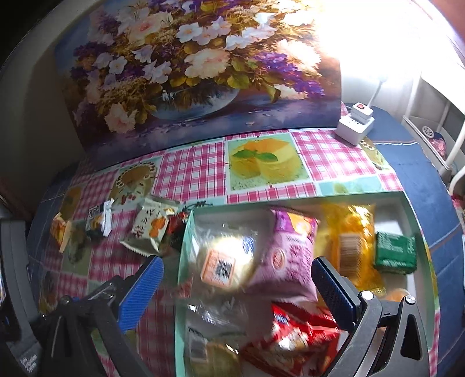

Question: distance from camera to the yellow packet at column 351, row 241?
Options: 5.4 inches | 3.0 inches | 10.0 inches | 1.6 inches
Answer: 5.4 inches

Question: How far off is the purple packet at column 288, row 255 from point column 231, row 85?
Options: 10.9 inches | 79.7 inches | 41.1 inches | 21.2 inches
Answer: 10.9 inches

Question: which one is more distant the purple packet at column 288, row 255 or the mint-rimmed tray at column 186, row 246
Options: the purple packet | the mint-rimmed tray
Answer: the mint-rimmed tray

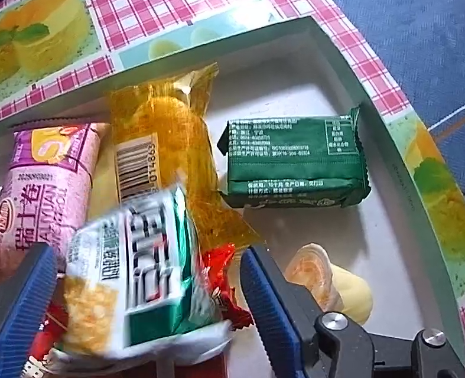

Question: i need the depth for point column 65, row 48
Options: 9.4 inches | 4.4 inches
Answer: 9.4 inches

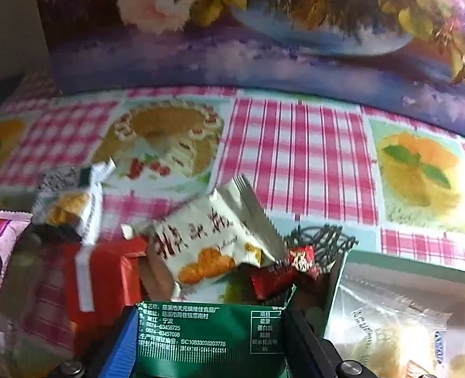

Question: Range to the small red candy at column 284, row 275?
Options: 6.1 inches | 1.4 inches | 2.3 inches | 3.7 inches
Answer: 6.1 inches

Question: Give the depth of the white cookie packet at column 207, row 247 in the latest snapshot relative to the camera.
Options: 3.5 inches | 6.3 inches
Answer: 6.3 inches

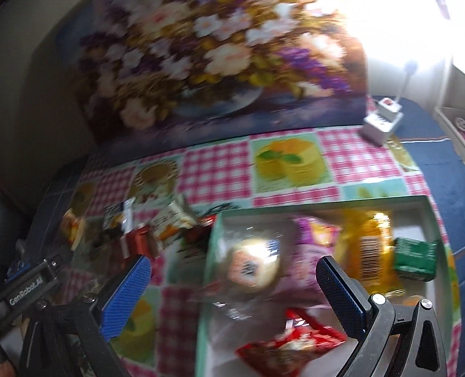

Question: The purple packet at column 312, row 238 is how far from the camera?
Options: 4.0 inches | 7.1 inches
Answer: 7.1 inches

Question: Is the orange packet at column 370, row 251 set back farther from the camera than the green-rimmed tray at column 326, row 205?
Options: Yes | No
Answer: No

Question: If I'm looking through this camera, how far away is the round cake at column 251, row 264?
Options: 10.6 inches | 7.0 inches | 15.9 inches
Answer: 7.0 inches

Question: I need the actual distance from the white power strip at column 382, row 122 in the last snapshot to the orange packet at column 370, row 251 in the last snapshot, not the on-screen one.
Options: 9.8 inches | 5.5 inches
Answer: 9.8 inches

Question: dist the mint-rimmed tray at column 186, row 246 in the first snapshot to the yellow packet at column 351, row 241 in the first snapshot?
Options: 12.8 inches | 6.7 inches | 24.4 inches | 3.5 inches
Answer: 6.7 inches

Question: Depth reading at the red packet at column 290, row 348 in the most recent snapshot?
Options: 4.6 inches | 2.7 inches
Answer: 4.6 inches

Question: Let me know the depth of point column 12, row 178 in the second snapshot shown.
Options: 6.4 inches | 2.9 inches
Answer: 6.4 inches

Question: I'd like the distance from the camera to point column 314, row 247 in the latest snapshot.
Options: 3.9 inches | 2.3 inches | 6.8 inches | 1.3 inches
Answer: 6.8 inches

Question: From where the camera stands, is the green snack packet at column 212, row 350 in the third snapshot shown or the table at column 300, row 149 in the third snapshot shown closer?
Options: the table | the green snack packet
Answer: the green snack packet

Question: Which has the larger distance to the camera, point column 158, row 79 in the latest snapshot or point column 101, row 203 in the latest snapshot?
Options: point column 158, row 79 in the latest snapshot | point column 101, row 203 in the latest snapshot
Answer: point column 101, row 203 in the latest snapshot

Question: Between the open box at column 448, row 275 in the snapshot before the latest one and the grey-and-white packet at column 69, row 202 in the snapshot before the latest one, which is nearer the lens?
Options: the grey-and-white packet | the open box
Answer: the open box

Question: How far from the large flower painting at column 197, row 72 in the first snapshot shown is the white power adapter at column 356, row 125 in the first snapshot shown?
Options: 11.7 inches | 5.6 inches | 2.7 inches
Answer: 11.7 inches

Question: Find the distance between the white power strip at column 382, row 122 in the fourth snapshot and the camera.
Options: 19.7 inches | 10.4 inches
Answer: 10.4 inches

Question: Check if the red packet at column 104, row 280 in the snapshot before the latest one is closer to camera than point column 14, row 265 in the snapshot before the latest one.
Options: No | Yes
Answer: Yes

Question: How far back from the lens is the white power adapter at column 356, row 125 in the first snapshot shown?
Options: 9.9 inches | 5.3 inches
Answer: 9.9 inches

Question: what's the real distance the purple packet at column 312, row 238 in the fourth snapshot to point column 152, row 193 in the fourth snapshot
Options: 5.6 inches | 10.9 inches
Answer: 10.9 inches

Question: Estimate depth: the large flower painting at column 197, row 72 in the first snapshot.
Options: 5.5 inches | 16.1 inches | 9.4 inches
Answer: 9.4 inches

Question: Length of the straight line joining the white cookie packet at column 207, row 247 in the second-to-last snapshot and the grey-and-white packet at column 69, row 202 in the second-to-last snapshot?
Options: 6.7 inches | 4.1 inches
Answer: 4.1 inches

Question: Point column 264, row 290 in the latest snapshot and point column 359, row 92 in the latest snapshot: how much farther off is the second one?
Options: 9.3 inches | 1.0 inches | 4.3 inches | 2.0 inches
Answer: 4.3 inches

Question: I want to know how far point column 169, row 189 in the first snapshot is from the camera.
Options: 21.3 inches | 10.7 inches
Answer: 10.7 inches

